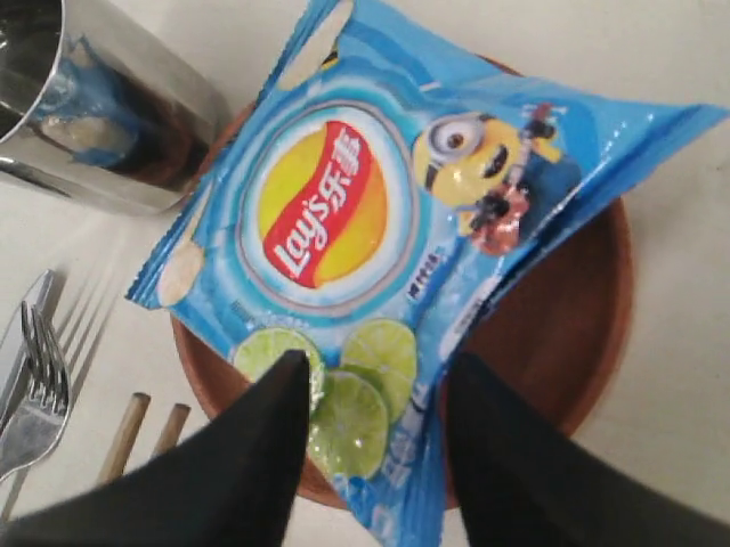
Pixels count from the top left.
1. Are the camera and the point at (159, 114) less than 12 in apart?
Yes.
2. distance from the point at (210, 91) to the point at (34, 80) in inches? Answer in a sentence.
The point at (210, 91) and the point at (34, 80) are 2.3 in apart.
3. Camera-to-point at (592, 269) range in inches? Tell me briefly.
The depth of the point at (592, 269) is 6.7 in.
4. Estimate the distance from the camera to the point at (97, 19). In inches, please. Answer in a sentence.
The point at (97, 19) appears at a camera distance of 6.1 in.
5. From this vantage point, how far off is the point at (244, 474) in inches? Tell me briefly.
The point at (244, 474) sits 2.9 in from the camera.
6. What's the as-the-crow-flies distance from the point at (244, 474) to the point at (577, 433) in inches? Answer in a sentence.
The point at (244, 474) and the point at (577, 433) sit about 5.1 in from each other.
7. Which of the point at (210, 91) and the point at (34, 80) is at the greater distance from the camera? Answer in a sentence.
Depth comparison of the point at (210, 91) and the point at (34, 80): the farther is the point at (210, 91).
